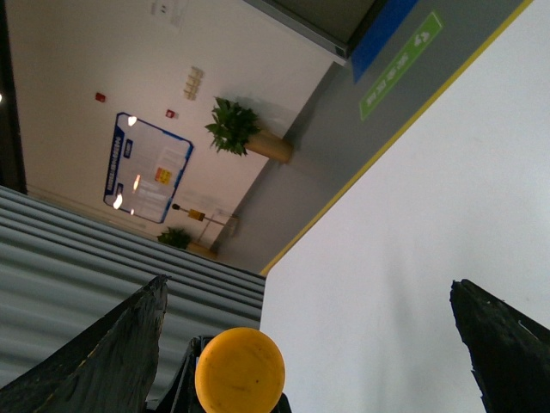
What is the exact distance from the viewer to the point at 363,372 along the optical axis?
17.28 inches

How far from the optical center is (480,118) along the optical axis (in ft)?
1.32

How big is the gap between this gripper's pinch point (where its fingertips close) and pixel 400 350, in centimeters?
35.4

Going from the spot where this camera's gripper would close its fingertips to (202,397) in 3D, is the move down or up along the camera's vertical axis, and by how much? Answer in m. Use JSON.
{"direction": "down", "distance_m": 0.053}

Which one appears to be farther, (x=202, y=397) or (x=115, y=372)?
(x=202, y=397)

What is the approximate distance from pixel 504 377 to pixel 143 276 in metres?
1.82

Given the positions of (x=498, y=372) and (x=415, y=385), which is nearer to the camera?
(x=498, y=372)

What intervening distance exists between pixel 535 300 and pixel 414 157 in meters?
0.27

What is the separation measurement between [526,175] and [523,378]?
12.58 inches

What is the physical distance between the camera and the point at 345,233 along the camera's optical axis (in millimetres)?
609

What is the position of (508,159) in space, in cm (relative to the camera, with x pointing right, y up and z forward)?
(24.0, 5.3, 34.9)

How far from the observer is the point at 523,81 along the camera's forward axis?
1.193 feet

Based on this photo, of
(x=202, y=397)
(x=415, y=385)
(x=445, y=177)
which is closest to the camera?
(x=202, y=397)

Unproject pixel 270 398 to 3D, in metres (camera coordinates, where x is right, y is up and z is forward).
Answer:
(-0.002, -0.080, 0.144)

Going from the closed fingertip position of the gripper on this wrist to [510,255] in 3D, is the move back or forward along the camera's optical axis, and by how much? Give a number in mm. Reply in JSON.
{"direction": "forward", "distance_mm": 210}

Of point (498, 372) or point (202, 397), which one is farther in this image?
point (202, 397)

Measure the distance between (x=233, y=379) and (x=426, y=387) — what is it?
0.28 m

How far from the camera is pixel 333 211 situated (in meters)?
0.69

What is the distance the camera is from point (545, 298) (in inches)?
10.68

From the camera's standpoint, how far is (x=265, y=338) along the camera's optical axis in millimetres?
158

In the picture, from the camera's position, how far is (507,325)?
77 millimetres

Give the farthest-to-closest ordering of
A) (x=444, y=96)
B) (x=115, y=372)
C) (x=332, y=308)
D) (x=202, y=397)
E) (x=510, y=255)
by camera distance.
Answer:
(x=332, y=308), (x=444, y=96), (x=510, y=255), (x=202, y=397), (x=115, y=372)

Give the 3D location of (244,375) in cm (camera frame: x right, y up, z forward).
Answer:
(-1.3, -7.0, 14.5)

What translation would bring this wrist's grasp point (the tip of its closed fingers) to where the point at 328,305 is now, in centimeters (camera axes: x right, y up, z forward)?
(8.2, -13.8, 47.7)

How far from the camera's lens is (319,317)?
58.9 cm

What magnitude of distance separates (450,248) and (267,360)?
0.30 metres
